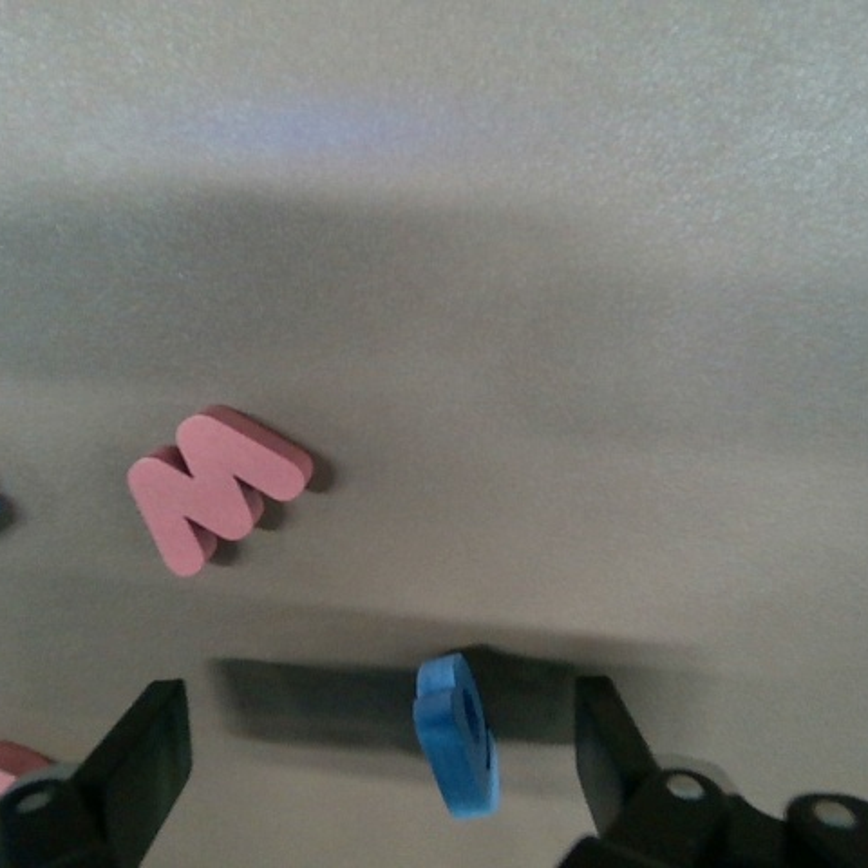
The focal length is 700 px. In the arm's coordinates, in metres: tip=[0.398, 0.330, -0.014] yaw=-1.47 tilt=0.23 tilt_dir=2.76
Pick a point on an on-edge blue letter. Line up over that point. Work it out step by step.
On-edge blue letter: pixel (458, 735)
Where the gripper would land: (382, 691)
Error right in the picture ~ 0.020 m
Error up in the picture ~ 0.014 m (measured parallel to the ground, though from here the point appears below the landing spot)
Picture right, in the arm's axes = (cos(yaw), sin(yaw)) = (cos(-1.47), sin(-1.47)) = (0.101, -0.995)
Picture up, in the arm's axes = (-sin(yaw), cos(yaw)) = (0.995, 0.101)
Move = error right * picture right + error up * picture up = 0.020 * (0.101, -0.995) + 0.014 * (0.995, 0.101) = (0.016, -0.018) m
Goal = tip + move = (0.398, 0.330) + (0.016, -0.018) = (0.414, 0.312) m
Length of the move = sqrt(0.016**2 + (-0.018)**2) = 0.024 m
Lined up to begin with (within 0.02 m)? 0.024 >= 0.02, so no
